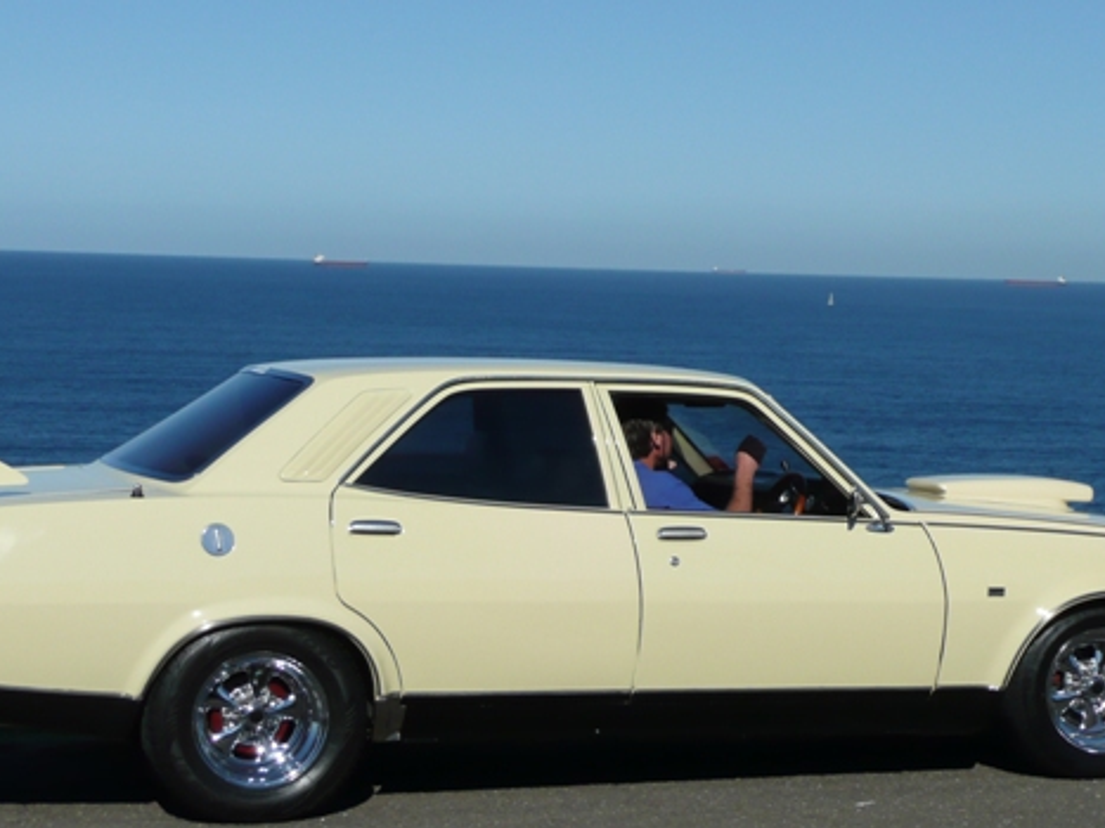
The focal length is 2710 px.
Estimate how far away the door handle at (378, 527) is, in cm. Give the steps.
Opposite edges: (347, 527), (402, 527)
True size ≈ 16.4 cm
Apparent size = 402 - 347 = 55 px
Distance = focal length × true size / apparent size = 2710 × 16.4 / 55 = 808.1 cm
